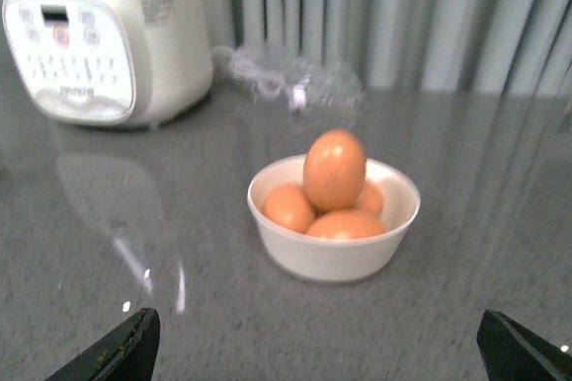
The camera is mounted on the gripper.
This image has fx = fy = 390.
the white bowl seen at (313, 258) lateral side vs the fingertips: right
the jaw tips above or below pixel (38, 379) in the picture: above
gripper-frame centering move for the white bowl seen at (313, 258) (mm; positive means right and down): [12, 67]
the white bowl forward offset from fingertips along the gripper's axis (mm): 129
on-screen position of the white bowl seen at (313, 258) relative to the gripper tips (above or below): above
